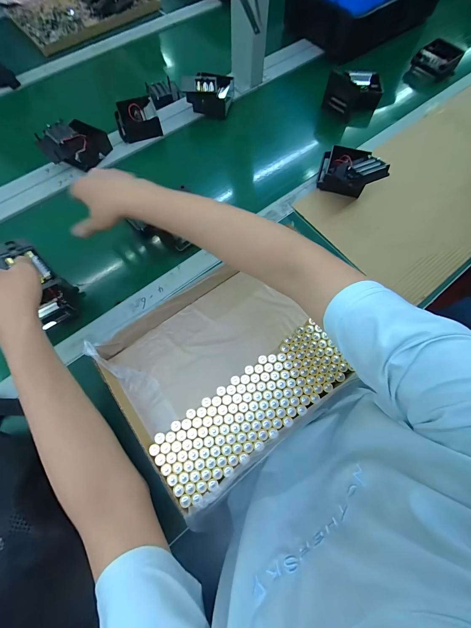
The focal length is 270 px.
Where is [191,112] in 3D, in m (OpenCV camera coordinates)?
(-0.106, -0.487, 0.642)

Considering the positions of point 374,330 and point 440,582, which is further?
point 374,330

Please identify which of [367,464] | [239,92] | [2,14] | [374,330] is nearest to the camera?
[374,330]

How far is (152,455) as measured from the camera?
340mm

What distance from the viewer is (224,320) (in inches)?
17.46

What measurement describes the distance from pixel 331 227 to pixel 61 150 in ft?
2.094

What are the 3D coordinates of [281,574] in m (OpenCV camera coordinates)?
(0.044, 0.250, 0.255)

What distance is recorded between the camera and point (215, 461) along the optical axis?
0.338m

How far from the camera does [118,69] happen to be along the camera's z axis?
915mm

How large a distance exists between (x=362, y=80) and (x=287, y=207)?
0.451m

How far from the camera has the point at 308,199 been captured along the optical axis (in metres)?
0.581

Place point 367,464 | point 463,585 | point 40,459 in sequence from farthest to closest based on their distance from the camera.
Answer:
1. point 40,459
2. point 367,464
3. point 463,585

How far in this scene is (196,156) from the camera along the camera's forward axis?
77.6 cm

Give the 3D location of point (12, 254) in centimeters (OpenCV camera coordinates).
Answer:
(-32.0, -8.5, 38.1)

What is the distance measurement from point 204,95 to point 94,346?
612mm

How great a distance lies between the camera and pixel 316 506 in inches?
12.12

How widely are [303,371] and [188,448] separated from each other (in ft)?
0.610

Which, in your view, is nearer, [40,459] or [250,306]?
[40,459]

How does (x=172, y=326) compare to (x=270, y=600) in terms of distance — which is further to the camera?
(x=172, y=326)

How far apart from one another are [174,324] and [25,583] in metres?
0.336

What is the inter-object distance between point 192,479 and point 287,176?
0.879 meters

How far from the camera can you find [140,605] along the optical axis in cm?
22.8

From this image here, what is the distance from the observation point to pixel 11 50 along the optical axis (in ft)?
2.329
